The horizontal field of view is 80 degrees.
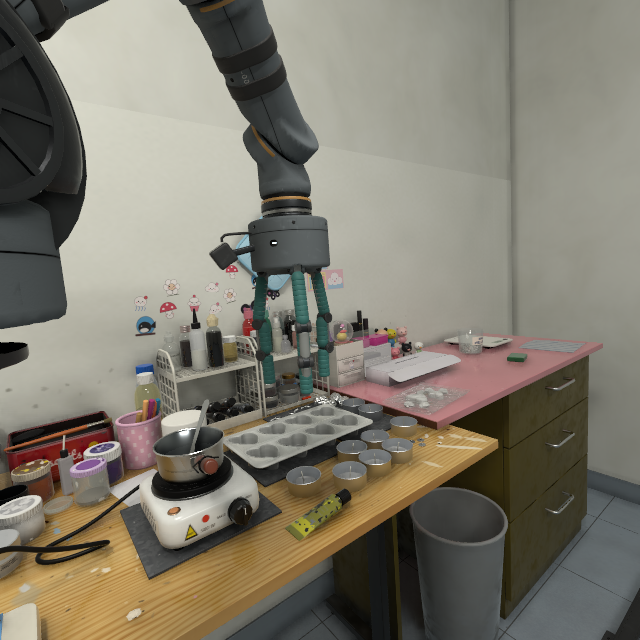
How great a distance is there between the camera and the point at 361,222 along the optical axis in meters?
1.323

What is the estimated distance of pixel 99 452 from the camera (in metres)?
0.680

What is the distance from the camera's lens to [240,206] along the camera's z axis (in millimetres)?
1047

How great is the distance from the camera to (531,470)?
3.915 feet

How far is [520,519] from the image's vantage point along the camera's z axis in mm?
1164

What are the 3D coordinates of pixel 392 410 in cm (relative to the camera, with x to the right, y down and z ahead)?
(17.3, 21.6, 90.9)

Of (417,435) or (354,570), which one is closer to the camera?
(417,435)

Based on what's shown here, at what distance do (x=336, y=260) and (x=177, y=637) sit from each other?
1.041 meters

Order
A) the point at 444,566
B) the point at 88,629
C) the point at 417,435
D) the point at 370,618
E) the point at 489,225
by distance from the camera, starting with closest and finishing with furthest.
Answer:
the point at 88,629 < the point at 417,435 < the point at 444,566 < the point at 370,618 < the point at 489,225

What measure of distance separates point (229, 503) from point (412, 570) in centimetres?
119.1

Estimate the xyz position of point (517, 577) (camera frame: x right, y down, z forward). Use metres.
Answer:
(0.607, 0.791, 1.172)

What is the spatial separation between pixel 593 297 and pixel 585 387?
1.642 feet

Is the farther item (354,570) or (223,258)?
(354,570)

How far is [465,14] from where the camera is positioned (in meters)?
1.627

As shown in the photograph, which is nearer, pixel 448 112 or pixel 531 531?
pixel 531 531

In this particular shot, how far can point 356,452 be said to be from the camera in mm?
735

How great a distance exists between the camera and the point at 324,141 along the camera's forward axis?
1210mm

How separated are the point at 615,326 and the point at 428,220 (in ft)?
3.142

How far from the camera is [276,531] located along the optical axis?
52.9 cm

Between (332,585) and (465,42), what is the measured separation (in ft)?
7.249

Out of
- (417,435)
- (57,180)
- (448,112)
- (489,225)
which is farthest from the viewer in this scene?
(489,225)

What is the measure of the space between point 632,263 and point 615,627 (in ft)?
4.282

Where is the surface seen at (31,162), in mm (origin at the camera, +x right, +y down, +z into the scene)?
(-91, -50, 120)
